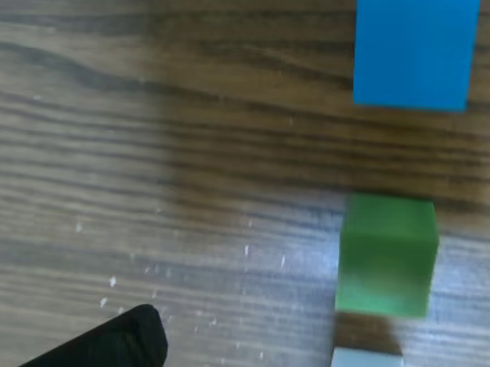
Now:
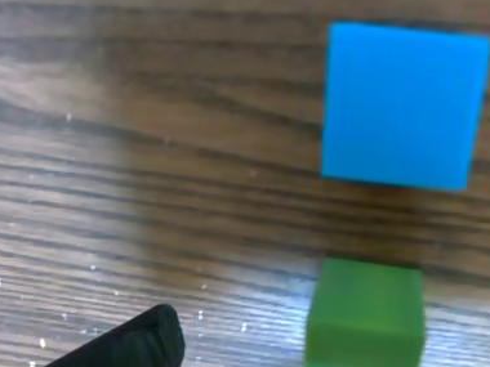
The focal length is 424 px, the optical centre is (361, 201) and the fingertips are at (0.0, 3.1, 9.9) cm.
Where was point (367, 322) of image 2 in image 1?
[391, 231]
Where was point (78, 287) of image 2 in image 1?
[144, 229]
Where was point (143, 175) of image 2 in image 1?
[202, 128]
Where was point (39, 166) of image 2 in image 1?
[116, 123]
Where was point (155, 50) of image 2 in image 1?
[212, 21]
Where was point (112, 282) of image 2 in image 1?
[173, 224]
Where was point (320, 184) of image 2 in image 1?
[346, 129]
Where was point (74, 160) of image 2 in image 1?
[144, 117]
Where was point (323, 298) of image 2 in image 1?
[353, 217]
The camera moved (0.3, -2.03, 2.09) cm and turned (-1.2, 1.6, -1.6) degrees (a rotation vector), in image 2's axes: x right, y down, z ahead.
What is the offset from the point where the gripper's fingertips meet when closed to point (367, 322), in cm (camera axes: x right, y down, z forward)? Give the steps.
Match in image 1: (391, 231)
Lens distortion: small
With the camera's turn undone = (391, 231) rotated by (1.2, -1.6, 1.6) degrees = (378, 223)
Disparity in y = 223 − 322 = -99 px
Pixels from centre = 223 − 201 = 22 px
Depth = (focal length × move down − pixels from centre × move ahead) / disparity = (424 × (-2.03) − 22 × 2.09) / (-99) = (-860.72 − 45.98) / (-99) = -906.7 / (-99) = 9.2 cm
Right of the camera = (x − centre x) × depth / focal length = (367 − 361) × 9.2 / 424 = 0.1 cm
Down from the camera = (y − centre y) × depth / focal length = (322 − 201) × 9.2 / 424 = 2.6 cm
Offset = (right, down, depth) − fingertips = (0.1, 2.6, 9.2) − (0.0, 3.1, 9.9) = (0.1, -0.5, -0.7) cm
Between the fingers? yes
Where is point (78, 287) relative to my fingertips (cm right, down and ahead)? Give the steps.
Match in image 1: (144, 229)
Lens distortion: small
With the camera's turn undone = (144, 229) rotated by (1.2, -1.6, 1.6) degrees = (128, 214)
Disparity in y = 214 − 287 = -73 px
Pixels from centre = 214 − 201 = 13 px
Depth = (focal length × move down − pixels from centre × move ahead) / disparity = (424 × (-2.03) − 13 × 2.09) / (-73) = (-860.72 − 27.17) / (-73) = -887.89 / (-73) = 12.2 cm
Right of the camera ≈ -8.3 cm
Down from the camera ≈ 2.5 cm
Offset = (right, down, depth) − fingertips = (-8.3, 2.5, 12.2) − (0.0, 3.1, 9.9) = (-8.3, -0.6, 2.3) cm
Between the fingers? no
